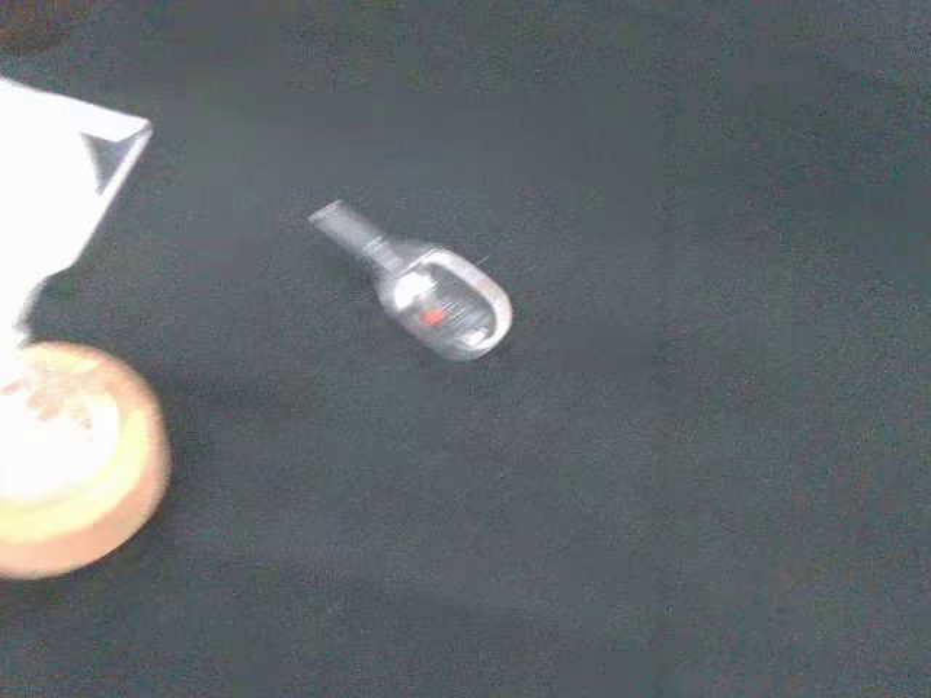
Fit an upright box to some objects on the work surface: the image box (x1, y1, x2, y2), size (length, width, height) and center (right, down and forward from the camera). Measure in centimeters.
clear plastic scoop: [310, 201, 512, 361], [10.6, 3.3, 2.6], [-2.8, -3.4, 40.1] cm

